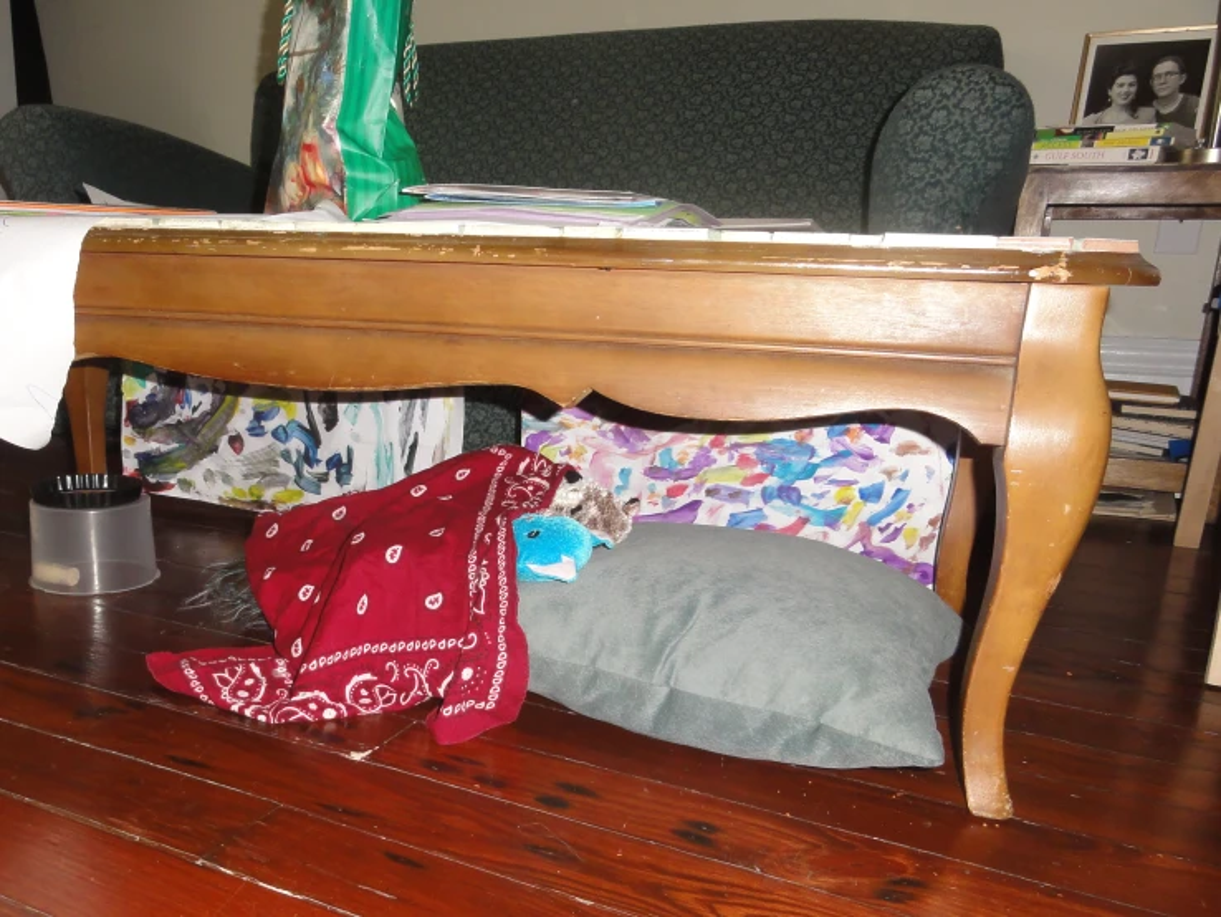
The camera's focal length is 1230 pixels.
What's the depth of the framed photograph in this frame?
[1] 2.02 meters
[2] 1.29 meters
1
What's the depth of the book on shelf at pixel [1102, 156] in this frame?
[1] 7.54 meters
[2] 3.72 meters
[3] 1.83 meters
3
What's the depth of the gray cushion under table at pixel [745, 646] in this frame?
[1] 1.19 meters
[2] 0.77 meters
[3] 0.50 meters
1
